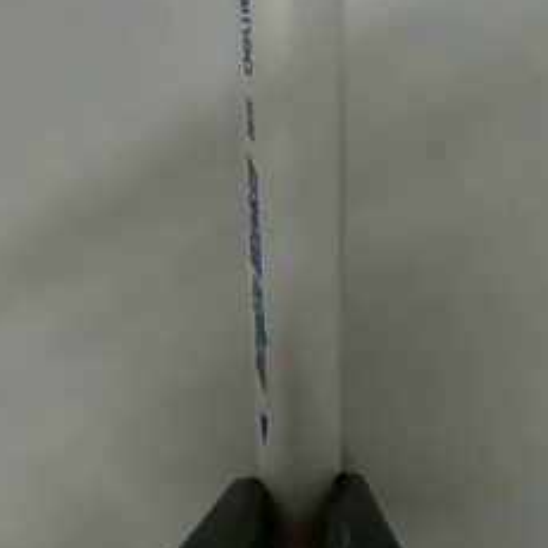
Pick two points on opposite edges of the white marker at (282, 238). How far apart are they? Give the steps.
Real size ~ 1.2 cm
Edge pixels: (248, 238), (339, 238)
Size in pixels = 339 - 248 = 91 px
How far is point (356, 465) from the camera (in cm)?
15.2
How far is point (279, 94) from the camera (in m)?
0.11
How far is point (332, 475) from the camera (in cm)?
13.9
